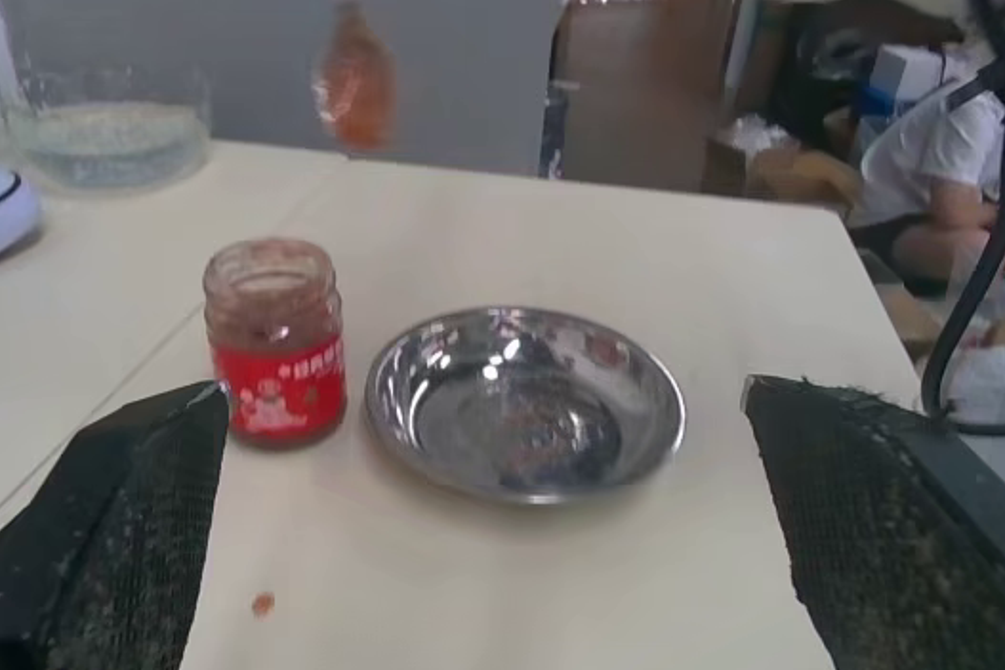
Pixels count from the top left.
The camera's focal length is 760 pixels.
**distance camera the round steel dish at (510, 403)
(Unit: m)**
The camera is 0.364 meters from the round steel dish at (510, 403).

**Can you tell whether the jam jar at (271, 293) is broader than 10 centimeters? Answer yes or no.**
No

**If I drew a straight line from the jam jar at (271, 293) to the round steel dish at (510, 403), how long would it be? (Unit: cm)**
About 12.9 centimeters apart.

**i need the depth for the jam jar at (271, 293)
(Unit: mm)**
Roughly 299 millimeters from the viewpoint.

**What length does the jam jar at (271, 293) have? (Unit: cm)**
About 9.1 centimeters, I think.

